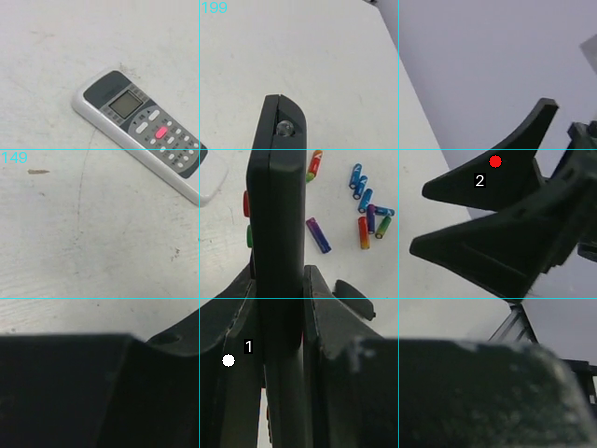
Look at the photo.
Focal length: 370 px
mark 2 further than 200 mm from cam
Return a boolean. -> True
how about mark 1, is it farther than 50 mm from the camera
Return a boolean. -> True
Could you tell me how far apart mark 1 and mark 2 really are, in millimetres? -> About 309 mm.
